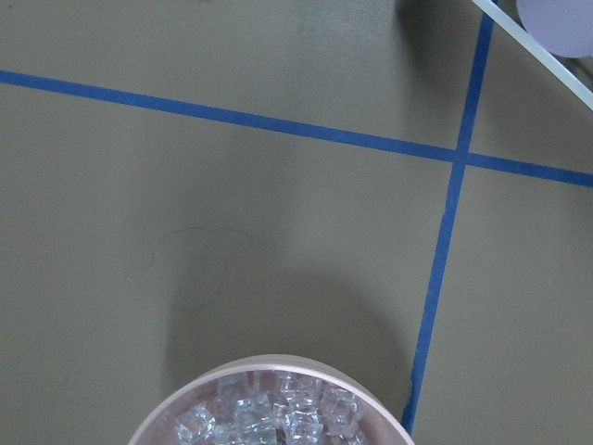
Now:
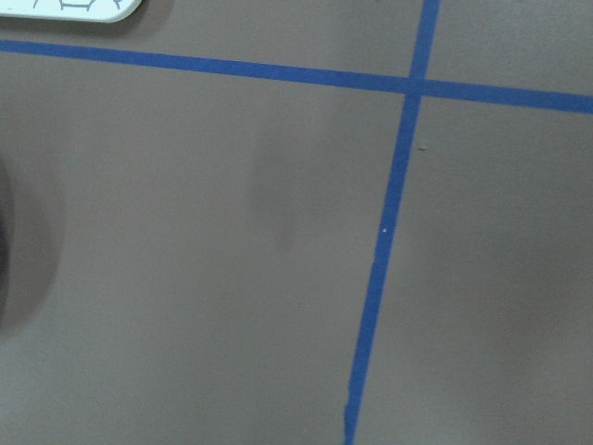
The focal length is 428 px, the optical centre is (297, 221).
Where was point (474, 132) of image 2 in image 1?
[17, 108]
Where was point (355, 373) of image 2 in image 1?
out of view
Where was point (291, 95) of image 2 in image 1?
out of view
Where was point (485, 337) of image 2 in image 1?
[30, 259]
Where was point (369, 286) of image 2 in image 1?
out of view
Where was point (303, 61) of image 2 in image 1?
out of view
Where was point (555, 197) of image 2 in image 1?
[70, 156]
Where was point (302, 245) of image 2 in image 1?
out of view
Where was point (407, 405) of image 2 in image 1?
out of view
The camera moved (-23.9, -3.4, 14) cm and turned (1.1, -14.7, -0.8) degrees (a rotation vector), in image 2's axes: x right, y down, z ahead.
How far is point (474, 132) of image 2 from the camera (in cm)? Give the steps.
In image 1: (17, 108)
Lens distortion: small
Without the rotation = (17, 108) rotated by (-1.1, 14.7, 0.8) degrees = (156, 127)
Shift in x = 156 - 474 = -318 px
Pixels from centre = 156 - 297 = -141 px
Depth = (focal length * move right - pixels from centre * move ahead) / shift = (428 * (-23.9) - (-141) * 14) / (-318) = (-10229.2 - (-1974)) / (-318) = -8255.2 / (-318) = 26.0 cm
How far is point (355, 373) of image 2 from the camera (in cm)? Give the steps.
In image 1: out of view, so can't triangulate
Estimated depth ≈ 28.3 cm
